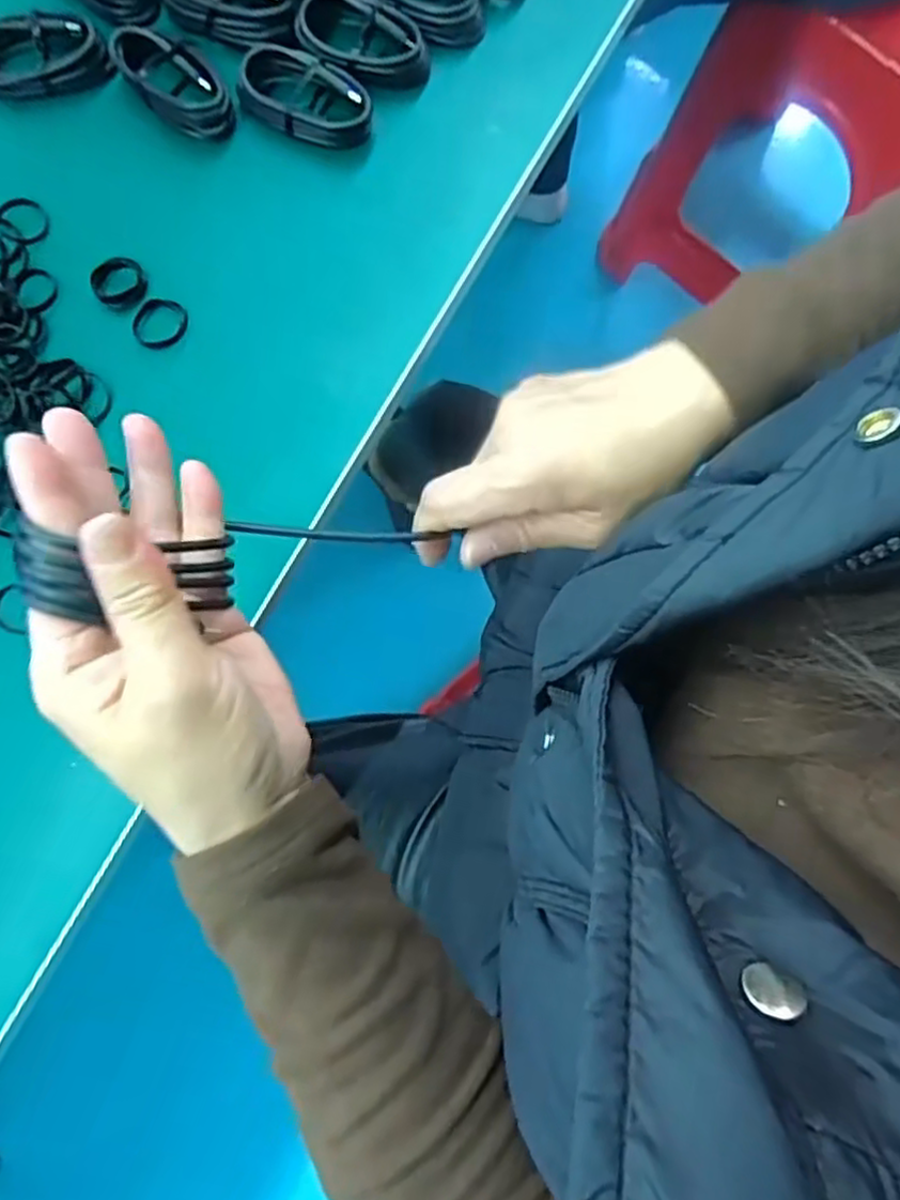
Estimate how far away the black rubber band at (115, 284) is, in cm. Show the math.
Opposite edges: (89, 284), (148, 284)
Actual size ≈ 3.1 cm
Apparent size = 148 - 89 = 59 px
Focal length ≈ 740 px
Depth = focal length · actual size / apparent size = 740 · 3.1 / 59 = 38.9 cm
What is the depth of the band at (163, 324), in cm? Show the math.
Opposite edges: (131, 324), (188, 324)
Actual size ≈ 3.0 cm
Apparent size = 188 - 131 = 57 px
Depth = focal length · actual size / apparent size = 740 · 3.0 / 57 = 38.9 cm
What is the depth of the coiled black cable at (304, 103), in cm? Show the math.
Opposite edges: (240, 67), (371, 131)
Actual size ≈ 7.7 cm
Apparent size = √((371 - 240)² + (131 - 67)²) = 146 px
Depth = focal length · actual size / apparent size = 740 · 7.7 / 146 = 39.0 cm
